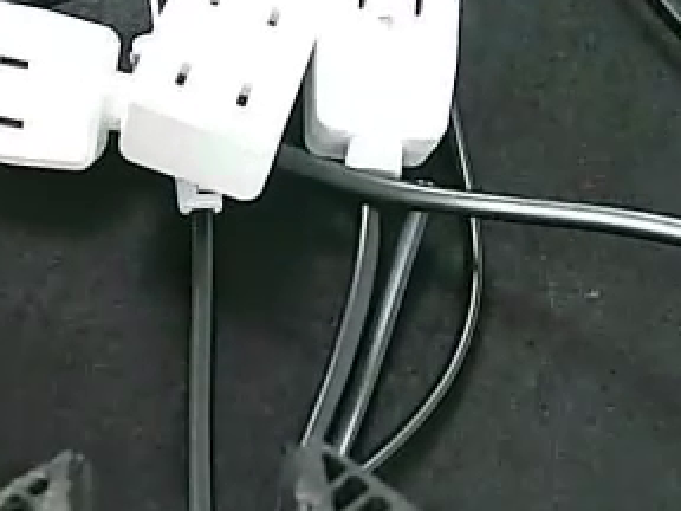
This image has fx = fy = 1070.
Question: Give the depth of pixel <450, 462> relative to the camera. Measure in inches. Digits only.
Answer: 8.6

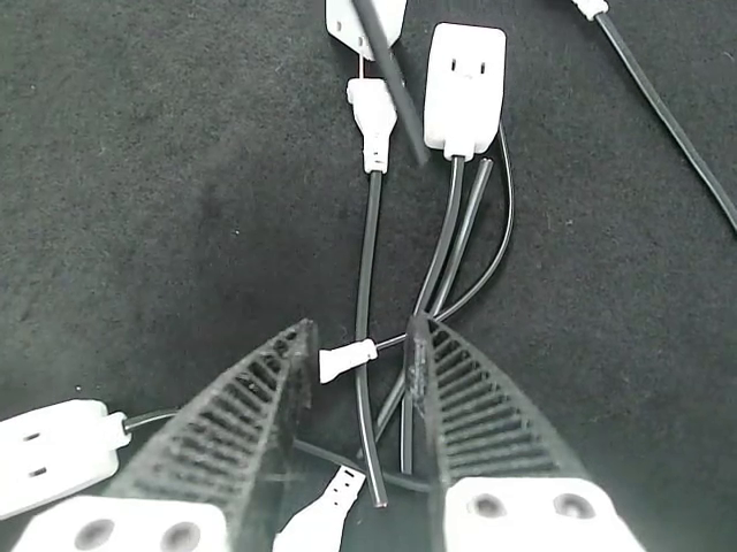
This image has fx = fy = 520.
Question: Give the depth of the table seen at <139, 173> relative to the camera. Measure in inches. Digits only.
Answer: 8.5

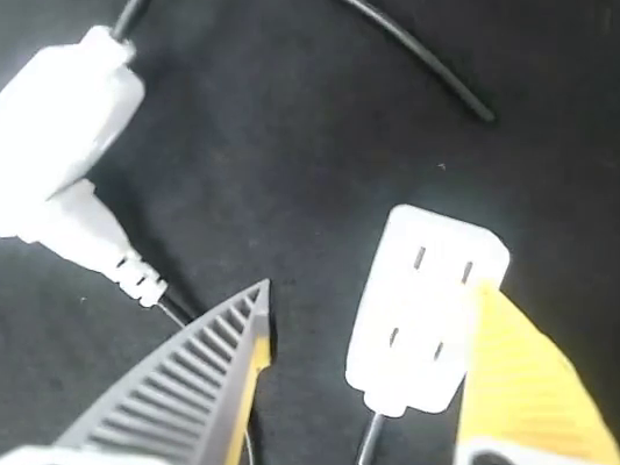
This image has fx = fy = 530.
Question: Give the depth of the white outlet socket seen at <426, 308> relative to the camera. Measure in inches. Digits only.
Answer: 5.4

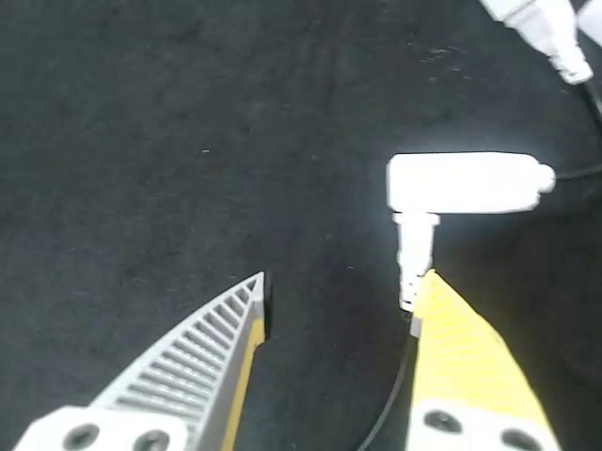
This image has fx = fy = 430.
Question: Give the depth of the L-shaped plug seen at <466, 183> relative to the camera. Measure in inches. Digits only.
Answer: 5.9

